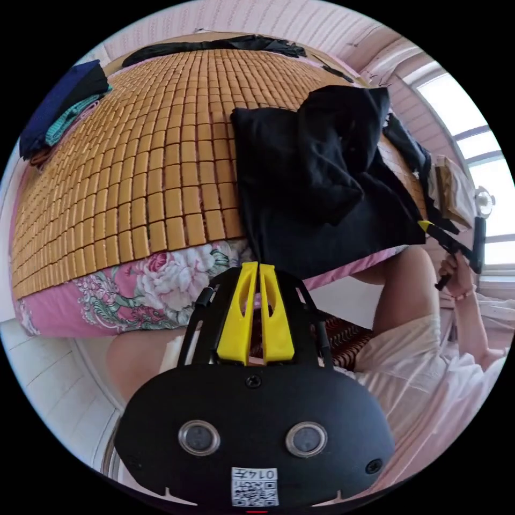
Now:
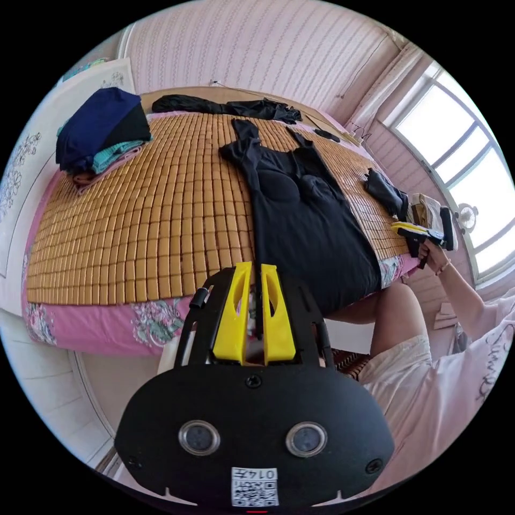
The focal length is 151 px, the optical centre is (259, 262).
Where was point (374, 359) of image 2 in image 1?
[376, 339]
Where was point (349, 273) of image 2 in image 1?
[363, 228]
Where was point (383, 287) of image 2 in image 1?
[398, 252]
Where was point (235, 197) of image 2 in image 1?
[200, 118]
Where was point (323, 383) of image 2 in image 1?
on the gripper
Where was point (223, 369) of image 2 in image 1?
on the gripper
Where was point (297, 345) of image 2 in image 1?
on the gripper
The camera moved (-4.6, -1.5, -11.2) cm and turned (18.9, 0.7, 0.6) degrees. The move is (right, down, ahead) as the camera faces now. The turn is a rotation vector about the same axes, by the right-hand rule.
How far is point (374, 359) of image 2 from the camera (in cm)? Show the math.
Match in image 1: (376, 339)
Lens distortion: too large to triangulate
Estimated depth ≈ 32.7 cm
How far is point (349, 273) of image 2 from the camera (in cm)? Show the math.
Match in image 1: (363, 228)
Lens distortion: too large to triangulate
Estimated depth ≈ 38.3 cm
